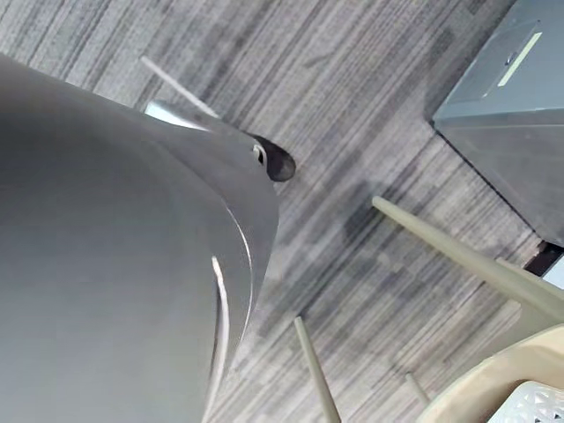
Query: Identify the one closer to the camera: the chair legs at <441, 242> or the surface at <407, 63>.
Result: Should be the chair legs at <441, 242>.
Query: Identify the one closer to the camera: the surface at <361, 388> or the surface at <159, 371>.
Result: Should be the surface at <159, 371>.
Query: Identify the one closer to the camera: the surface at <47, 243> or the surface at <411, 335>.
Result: Should be the surface at <47, 243>.
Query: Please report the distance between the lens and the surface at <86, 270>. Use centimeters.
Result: I'd estimate 8 cm.
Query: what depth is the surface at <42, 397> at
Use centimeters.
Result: Its depth is about 7 cm.
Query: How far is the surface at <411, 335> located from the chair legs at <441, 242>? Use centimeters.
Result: I'd say 46 cm.
